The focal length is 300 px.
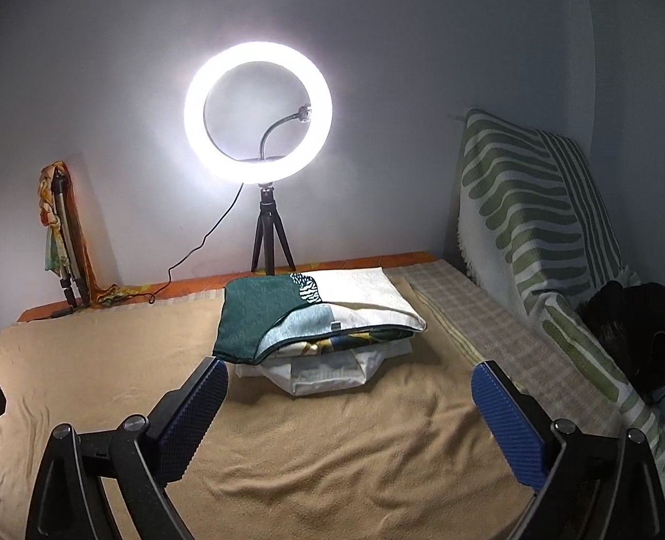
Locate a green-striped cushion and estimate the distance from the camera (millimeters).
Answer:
(531,203), 593 millimeters

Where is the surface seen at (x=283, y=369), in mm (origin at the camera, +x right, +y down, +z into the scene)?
(-64, 129, 369)

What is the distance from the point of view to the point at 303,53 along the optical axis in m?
0.49

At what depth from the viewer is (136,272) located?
1.940 ft

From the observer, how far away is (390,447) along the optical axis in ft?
0.95

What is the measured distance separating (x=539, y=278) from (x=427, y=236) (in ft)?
1.12

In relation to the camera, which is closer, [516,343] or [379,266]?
[516,343]

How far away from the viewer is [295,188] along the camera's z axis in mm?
631

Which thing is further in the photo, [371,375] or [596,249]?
[596,249]

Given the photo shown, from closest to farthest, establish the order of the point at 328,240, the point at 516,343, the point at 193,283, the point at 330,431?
the point at 330,431
the point at 516,343
the point at 193,283
the point at 328,240

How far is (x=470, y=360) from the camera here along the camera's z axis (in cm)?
41.4

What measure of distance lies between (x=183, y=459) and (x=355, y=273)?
48.9 centimetres

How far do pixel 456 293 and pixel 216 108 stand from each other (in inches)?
23.81

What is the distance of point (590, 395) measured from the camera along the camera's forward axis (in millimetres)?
313

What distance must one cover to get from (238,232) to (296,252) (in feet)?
0.48

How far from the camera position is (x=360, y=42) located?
503 millimetres

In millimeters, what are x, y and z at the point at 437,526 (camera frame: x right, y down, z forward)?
(100, 254, 199)

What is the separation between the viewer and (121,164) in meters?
0.48
